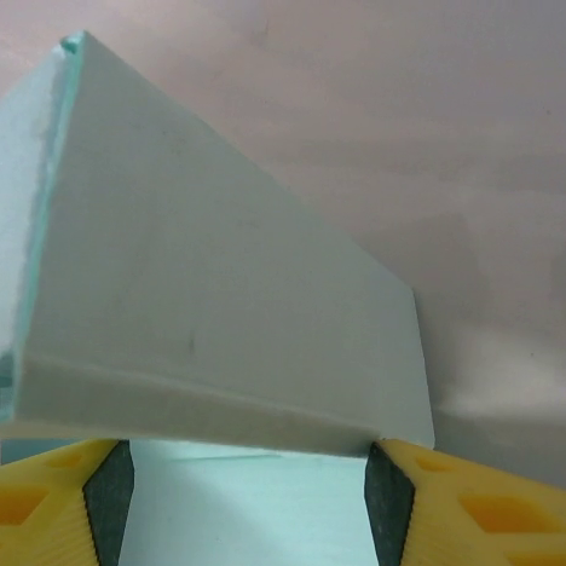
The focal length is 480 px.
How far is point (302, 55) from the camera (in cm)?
14.3
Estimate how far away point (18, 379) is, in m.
0.05
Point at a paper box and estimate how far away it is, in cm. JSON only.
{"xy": [94, 272], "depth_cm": 5.4}
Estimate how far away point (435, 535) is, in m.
0.06
